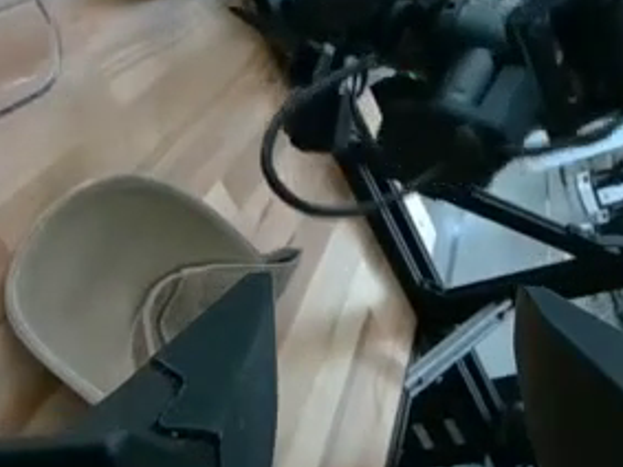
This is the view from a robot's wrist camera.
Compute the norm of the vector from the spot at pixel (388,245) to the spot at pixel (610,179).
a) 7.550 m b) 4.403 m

b

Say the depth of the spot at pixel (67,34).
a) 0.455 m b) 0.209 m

a

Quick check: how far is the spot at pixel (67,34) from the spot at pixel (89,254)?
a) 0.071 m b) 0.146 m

b

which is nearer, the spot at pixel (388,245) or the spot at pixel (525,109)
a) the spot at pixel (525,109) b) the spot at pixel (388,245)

a

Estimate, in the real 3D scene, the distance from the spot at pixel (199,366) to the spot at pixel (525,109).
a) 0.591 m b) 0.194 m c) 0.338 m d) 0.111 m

c

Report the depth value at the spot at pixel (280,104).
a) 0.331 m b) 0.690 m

b

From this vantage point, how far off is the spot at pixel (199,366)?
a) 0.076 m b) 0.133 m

a

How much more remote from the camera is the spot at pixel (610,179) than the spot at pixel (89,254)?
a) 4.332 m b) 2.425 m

a

